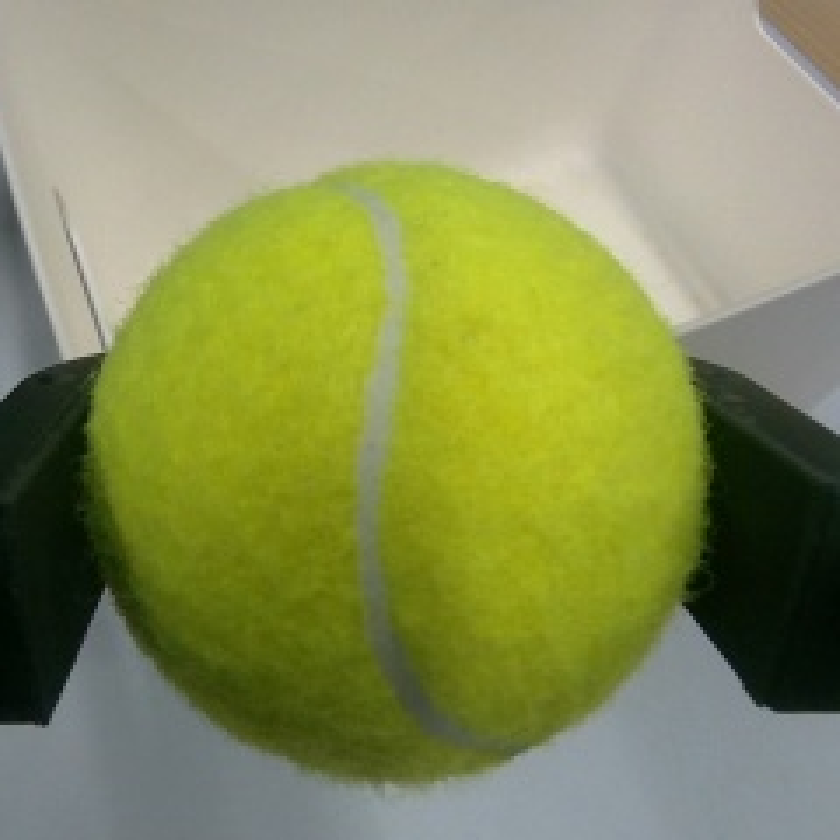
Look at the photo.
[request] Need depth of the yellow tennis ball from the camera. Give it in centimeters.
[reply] Approximately 6.5 centimetres
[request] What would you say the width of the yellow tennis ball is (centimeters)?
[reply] Approximately 6.2 centimetres
